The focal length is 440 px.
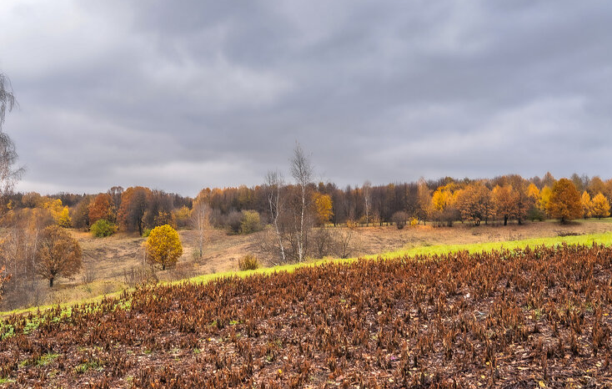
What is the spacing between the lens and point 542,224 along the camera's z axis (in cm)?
7932

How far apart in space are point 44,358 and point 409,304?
969 cm

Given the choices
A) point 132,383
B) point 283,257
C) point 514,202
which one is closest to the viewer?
point 132,383

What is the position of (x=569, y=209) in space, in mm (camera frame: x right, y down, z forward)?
(40740, 2997, 75960)

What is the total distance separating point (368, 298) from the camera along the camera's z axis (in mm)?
13233

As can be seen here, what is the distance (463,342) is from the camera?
9.22 metres

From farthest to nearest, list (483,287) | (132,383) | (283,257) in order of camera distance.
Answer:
(283,257), (483,287), (132,383)

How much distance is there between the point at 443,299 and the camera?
41.1ft

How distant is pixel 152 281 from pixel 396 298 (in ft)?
45.1

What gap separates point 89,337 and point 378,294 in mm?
8454

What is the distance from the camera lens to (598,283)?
496 inches

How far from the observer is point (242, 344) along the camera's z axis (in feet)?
32.3

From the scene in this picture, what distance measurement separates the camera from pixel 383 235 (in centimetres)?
6984

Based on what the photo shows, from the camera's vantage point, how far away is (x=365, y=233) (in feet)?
233

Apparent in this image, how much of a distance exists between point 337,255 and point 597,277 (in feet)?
87.6

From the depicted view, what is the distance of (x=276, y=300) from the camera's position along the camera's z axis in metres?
14.1

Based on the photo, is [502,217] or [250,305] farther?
[502,217]

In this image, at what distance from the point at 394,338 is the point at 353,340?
0.88 meters

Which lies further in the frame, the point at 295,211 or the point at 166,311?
the point at 295,211

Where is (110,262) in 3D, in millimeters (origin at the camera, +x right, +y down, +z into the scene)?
(-28501, 9948, 59479)

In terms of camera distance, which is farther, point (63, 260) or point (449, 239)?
point (449, 239)

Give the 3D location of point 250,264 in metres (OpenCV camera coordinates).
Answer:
(-3.87, 4.84, 29.31)

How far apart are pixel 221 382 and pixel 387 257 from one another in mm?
15946
